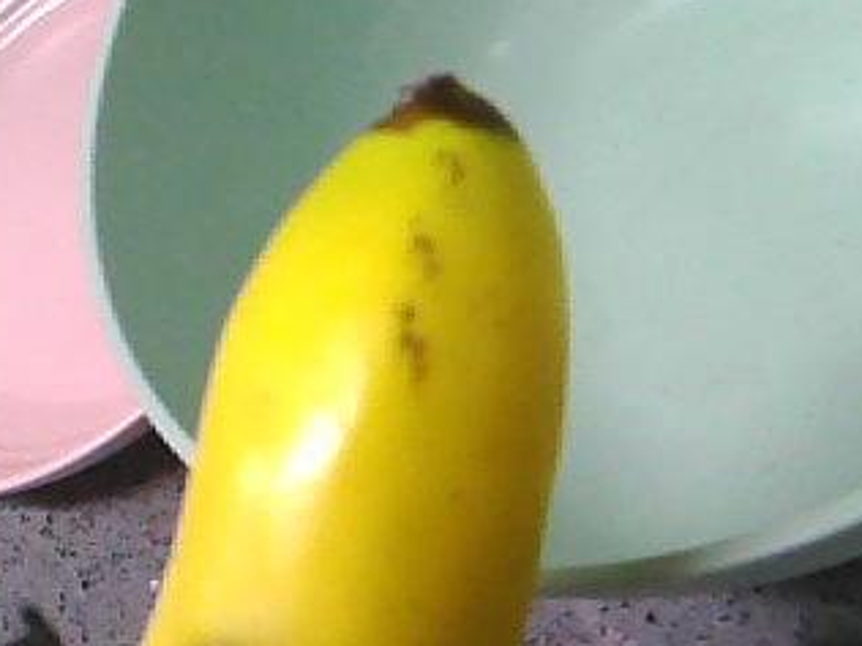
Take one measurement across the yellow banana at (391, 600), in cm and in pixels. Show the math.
Actual size ~ 3.7 cm
Edges: (178, 536), (520, 640)
Size in the image = sqrt((520 - 178)**2 + (640 - 536)**2) = 357 px
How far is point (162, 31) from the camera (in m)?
0.272
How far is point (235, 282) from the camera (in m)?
0.266
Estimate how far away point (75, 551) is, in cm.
34.8
